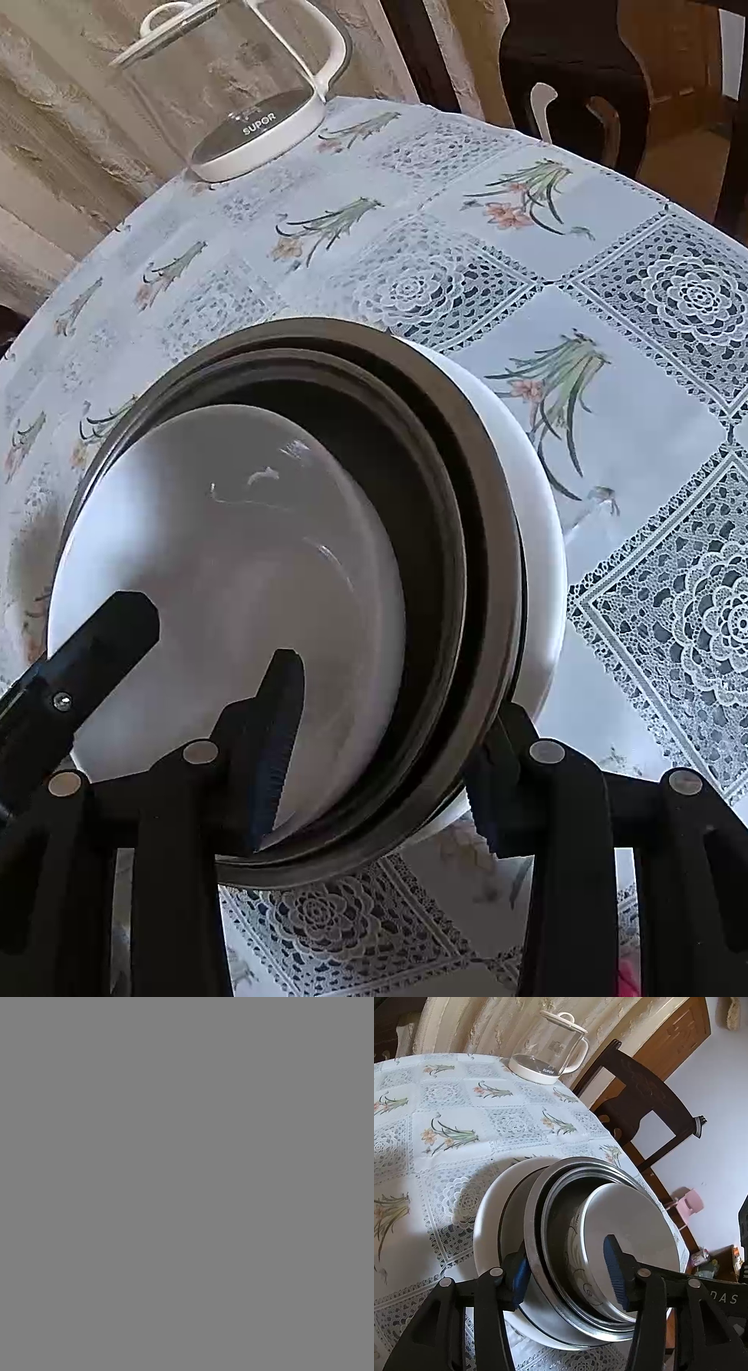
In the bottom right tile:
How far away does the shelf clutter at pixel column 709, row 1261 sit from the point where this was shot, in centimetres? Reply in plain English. The shelf clutter at pixel column 709, row 1261 has a depth from the camera of 152 cm.
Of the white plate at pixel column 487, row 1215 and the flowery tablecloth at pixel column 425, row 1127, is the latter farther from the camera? yes
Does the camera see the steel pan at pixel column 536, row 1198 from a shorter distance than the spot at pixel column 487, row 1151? yes
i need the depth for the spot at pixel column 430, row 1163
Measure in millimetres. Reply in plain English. The camera sees the spot at pixel column 430, row 1163 at a depth of 157 mm.
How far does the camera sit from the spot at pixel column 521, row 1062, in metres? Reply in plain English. Seen from the camera, the spot at pixel column 521, row 1062 lies at a depth of 0.36 m.
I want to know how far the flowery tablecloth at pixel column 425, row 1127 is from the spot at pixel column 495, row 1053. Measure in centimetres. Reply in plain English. Straight-line distance, the flowery tablecloth at pixel column 425, row 1127 to the spot at pixel column 495, row 1053: 66 cm.
